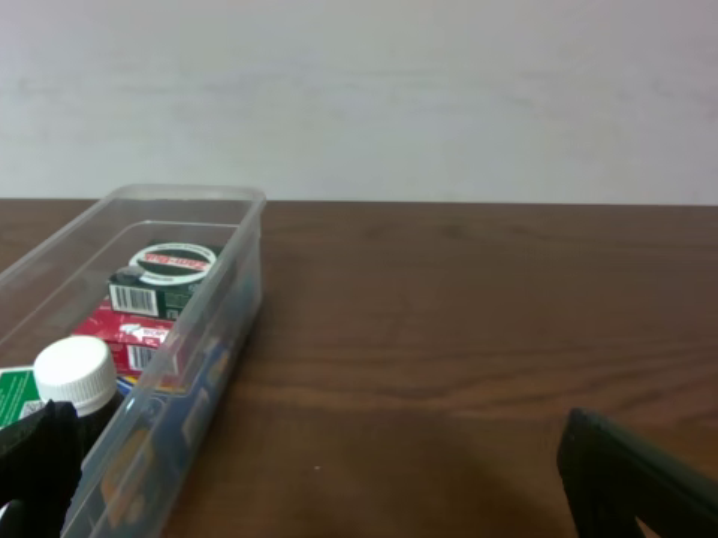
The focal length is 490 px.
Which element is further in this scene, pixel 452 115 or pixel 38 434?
pixel 452 115

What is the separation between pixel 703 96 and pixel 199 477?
0.596 meters

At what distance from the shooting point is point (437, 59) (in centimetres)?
51.5

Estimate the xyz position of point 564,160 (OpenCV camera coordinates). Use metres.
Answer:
(0.232, -0.123, 0.568)

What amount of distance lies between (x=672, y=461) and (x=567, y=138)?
21.36 inches

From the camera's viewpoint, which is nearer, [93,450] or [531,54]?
[93,450]

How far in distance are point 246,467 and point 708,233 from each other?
1.776 feet

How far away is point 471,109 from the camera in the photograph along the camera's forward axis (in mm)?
542

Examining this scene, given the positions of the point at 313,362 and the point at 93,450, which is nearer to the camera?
the point at 93,450

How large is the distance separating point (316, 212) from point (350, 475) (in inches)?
14.33

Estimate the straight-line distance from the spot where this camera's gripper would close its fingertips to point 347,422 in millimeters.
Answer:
227

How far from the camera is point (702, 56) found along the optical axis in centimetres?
50.9

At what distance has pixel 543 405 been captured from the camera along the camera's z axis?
33.0 centimetres

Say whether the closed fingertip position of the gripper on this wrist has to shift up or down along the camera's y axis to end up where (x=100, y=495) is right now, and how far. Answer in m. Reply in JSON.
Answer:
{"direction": "down", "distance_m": 0.051}

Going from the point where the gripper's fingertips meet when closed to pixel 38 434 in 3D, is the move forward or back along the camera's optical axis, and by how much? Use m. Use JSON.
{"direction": "back", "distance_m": 0.017}

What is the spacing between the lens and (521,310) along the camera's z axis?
42.5cm

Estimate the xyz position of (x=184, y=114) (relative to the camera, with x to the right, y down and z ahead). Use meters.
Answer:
(-0.204, -0.181, 0.551)

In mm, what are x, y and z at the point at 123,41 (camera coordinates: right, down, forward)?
(-260, -252, 512)

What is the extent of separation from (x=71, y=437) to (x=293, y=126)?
507 millimetres

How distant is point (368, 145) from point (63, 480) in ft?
1.701

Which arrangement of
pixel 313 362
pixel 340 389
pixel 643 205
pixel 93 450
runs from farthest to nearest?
pixel 643 205
pixel 313 362
pixel 340 389
pixel 93 450

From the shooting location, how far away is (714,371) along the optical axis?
0.364m

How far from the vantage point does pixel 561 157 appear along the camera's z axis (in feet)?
1.858

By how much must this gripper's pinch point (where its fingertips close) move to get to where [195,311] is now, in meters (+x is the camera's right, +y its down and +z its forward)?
(-0.077, -0.012, 0.152)

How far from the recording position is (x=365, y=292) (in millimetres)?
442

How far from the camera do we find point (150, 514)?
22.9 cm

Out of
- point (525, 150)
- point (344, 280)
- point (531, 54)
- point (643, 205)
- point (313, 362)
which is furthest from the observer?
point (643, 205)
